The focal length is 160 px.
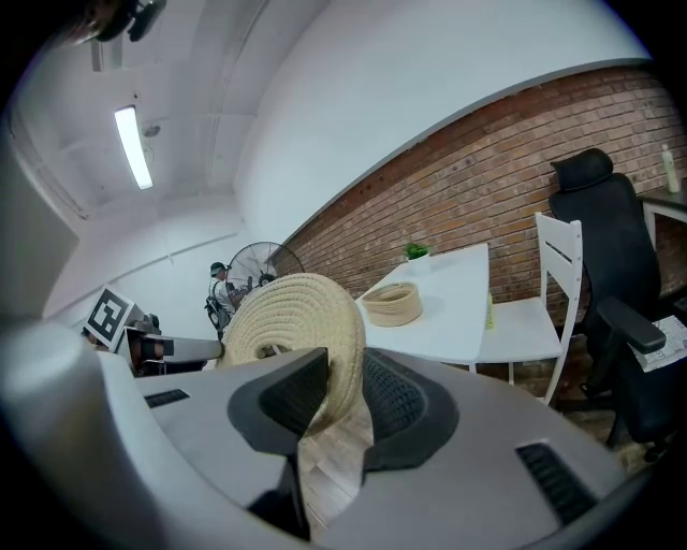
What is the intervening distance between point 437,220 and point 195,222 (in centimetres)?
350.3

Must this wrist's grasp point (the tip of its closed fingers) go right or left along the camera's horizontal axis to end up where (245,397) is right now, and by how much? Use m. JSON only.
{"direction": "left", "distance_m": 0.032}

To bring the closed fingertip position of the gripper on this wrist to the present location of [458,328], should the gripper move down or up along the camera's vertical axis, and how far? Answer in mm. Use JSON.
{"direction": "down", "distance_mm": 75}

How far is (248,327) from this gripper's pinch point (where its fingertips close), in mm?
135

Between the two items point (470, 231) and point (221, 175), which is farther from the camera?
point (221, 175)

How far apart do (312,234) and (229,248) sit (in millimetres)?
1907

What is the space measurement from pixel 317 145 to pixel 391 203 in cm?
78.9

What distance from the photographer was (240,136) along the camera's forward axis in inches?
67.77

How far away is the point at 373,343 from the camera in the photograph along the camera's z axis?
43.1cm

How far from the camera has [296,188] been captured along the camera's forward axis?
1498mm

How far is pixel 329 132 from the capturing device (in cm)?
100.5

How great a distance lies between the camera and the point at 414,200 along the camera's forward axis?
0.952 m

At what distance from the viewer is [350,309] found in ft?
0.406

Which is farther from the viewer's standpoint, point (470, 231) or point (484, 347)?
point (470, 231)

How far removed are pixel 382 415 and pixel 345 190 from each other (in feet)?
4.305

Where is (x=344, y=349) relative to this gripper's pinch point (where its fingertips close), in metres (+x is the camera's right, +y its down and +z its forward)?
(0.008, 0.004, 0.009)

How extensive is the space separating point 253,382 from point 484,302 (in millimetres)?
508

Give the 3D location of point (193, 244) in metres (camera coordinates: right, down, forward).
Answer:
(-2.550, -0.500, 2.180)

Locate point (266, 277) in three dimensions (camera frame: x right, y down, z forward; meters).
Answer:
(-0.740, 0.040, 1.492)

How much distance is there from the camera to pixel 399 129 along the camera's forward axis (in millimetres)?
709

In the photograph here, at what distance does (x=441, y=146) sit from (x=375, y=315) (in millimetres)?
994

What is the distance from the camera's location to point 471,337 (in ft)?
0.900

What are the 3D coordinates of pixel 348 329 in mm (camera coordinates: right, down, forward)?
(4, 42, 118)

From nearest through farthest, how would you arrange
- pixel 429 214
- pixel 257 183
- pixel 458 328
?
pixel 458 328
pixel 429 214
pixel 257 183

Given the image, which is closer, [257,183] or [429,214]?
[429,214]

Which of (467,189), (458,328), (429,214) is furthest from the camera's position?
(429,214)

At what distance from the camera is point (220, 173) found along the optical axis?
220.5 cm
